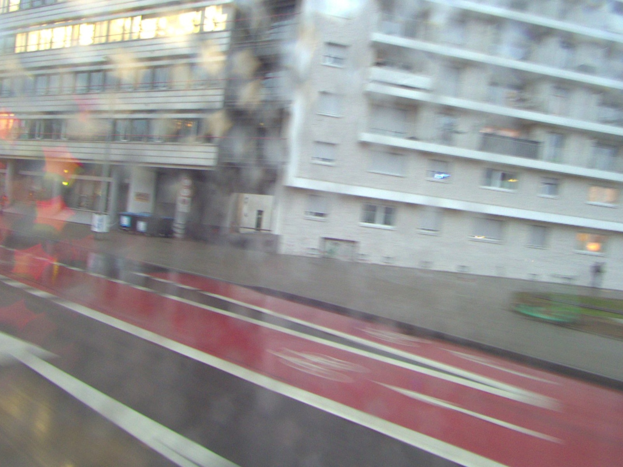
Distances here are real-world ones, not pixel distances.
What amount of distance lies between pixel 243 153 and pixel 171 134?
438 cm

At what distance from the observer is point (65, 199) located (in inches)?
1177

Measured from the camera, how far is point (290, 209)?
2267 cm

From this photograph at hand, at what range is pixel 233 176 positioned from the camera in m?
24.7

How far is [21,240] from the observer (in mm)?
31605

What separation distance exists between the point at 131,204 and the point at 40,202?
9667 millimetres

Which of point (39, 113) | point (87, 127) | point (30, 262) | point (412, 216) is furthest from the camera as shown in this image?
point (39, 113)

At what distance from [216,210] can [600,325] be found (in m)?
27.1

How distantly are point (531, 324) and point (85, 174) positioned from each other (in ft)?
101

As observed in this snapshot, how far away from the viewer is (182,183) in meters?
24.2

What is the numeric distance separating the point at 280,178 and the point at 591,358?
18410mm

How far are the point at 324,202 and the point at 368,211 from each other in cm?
282

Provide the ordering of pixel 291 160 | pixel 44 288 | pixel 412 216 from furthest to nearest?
pixel 412 216 > pixel 291 160 > pixel 44 288

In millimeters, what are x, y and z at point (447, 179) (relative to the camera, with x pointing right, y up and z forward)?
(8374, 3175, 23505)

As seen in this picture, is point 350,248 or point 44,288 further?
point 350,248

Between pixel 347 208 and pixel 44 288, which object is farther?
pixel 347 208

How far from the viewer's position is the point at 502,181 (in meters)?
24.1

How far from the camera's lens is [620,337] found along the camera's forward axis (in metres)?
8.07

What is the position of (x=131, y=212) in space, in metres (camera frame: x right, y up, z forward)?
(-12.65, 1.40, 27.30)

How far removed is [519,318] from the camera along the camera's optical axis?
940 centimetres

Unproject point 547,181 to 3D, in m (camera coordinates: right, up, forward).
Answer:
(14.99, 3.15, 24.20)

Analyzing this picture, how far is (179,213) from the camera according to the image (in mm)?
24261

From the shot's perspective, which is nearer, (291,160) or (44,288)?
(44,288)
